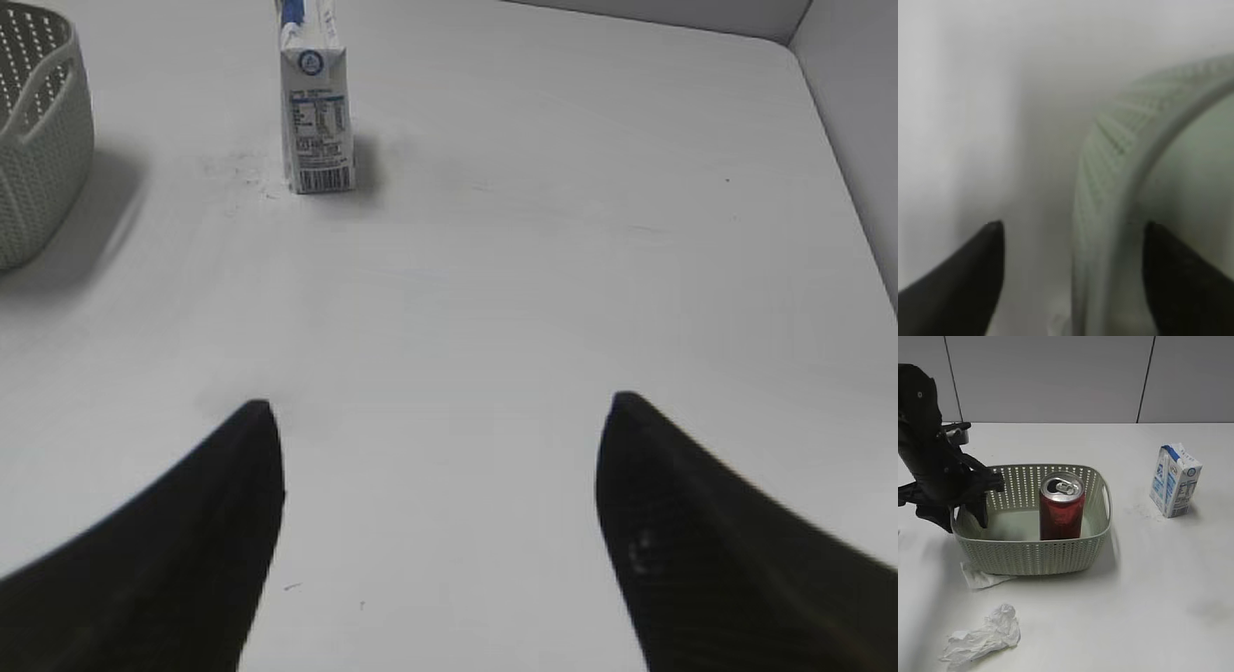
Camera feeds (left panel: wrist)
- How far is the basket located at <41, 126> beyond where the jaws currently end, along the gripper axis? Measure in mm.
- 267 mm.
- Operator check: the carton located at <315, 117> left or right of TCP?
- Left.
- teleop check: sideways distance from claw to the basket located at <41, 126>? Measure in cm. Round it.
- 20 cm left.
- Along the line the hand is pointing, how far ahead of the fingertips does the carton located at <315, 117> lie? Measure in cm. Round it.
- 32 cm.
